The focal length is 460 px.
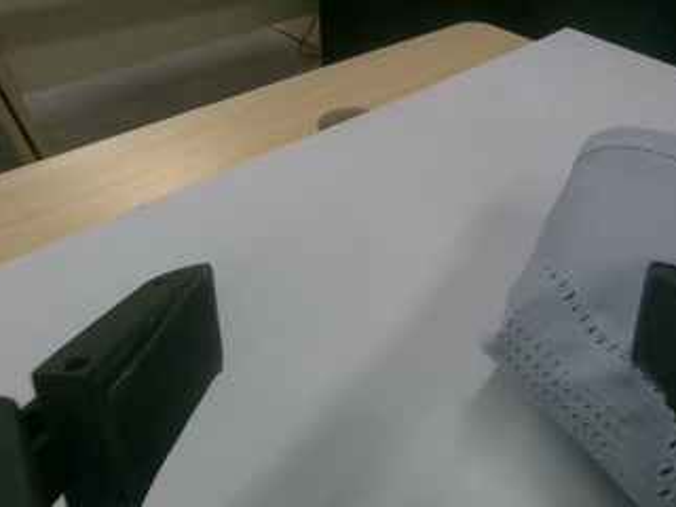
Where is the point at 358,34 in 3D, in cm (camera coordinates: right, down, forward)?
(5.6, -58.3, 121.7)

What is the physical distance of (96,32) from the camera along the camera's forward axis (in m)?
1.177

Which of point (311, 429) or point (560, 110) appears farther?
point (560, 110)

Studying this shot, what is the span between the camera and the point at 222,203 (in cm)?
22.6

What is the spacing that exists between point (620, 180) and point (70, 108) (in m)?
1.739

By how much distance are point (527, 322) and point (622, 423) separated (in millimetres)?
34

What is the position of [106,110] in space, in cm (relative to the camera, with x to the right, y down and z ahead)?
(-74.4, -46.2, 154.8)

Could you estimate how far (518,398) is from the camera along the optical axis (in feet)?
0.506

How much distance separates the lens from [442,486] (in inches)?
5.31

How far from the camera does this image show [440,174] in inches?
9.68

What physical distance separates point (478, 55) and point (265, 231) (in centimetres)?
30.1

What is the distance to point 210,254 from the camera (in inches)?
7.99

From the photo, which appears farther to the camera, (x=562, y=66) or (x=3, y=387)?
(x=562, y=66)

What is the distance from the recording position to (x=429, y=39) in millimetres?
427

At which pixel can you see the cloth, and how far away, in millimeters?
[620, 231], 130 millimeters

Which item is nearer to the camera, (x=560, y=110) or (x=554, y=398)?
(x=554, y=398)

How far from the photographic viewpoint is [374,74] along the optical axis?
37.4cm

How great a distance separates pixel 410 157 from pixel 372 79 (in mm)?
141
